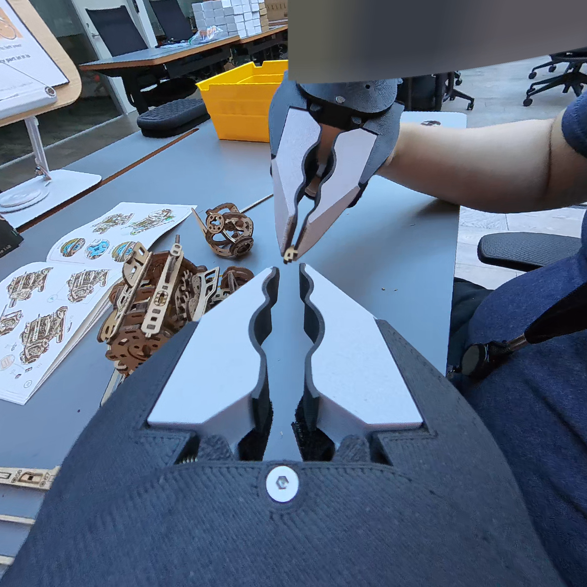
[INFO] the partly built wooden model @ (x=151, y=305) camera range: 17 cm
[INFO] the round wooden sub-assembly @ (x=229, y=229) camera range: 32 cm
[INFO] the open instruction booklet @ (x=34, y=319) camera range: 27 cm
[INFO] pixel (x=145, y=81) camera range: 228 cm
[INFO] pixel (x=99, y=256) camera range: 33 cm
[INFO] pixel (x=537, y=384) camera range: 20 cm
